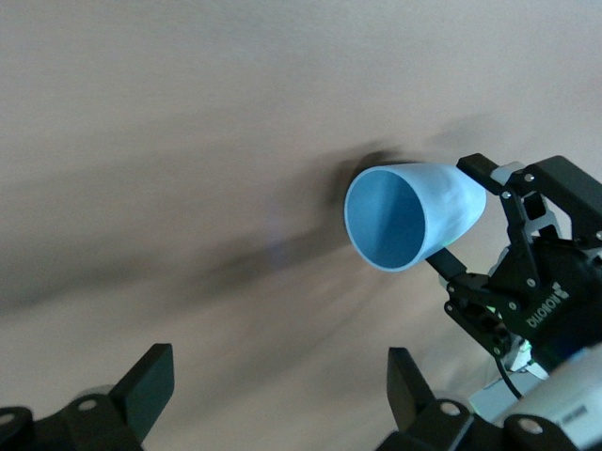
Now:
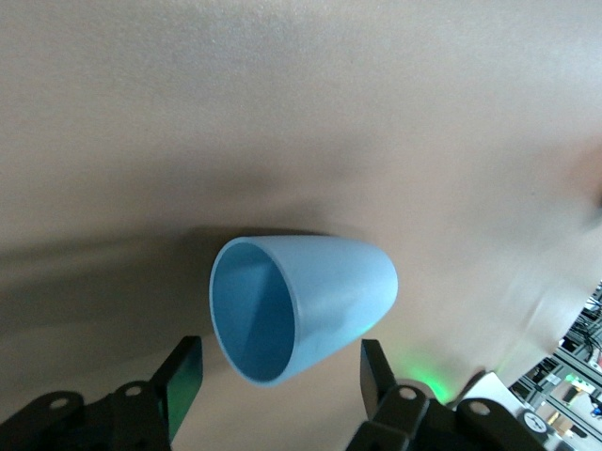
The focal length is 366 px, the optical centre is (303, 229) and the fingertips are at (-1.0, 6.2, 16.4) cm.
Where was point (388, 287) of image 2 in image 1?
[481, 201]
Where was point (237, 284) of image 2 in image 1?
[369, 201]
